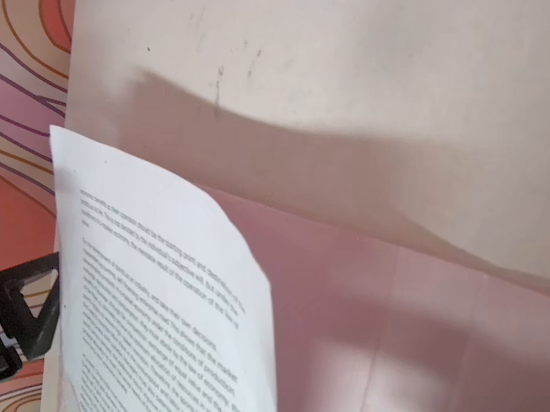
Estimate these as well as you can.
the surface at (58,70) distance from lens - 486 mm
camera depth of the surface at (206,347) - 164 mm
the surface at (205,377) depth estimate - 166 mm
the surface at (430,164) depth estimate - 105 mm
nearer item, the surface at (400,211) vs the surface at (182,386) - The surface at (400,211)
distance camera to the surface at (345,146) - 127 mm
